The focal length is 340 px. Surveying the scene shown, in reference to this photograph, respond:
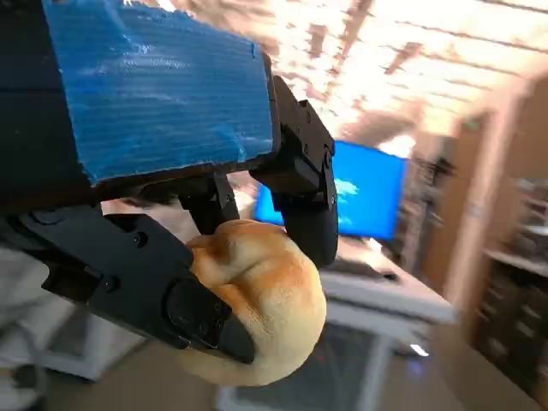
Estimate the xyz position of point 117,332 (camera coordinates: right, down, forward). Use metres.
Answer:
(-0.583, 0.469, 1.252)

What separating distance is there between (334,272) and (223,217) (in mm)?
808

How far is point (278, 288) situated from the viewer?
0.370 feet

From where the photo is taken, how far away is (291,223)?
0.14 m

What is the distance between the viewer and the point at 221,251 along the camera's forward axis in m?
0.12

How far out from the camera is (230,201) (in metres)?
0.16

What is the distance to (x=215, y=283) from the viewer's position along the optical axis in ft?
0.36

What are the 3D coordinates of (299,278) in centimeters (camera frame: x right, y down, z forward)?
(0.9, 2.5, 11.8)

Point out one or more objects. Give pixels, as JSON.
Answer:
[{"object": "bread roll", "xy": [258, 309]}]

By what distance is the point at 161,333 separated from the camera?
80mm

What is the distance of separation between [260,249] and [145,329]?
0.170 feet

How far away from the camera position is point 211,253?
117 mm

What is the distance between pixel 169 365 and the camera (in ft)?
4.46
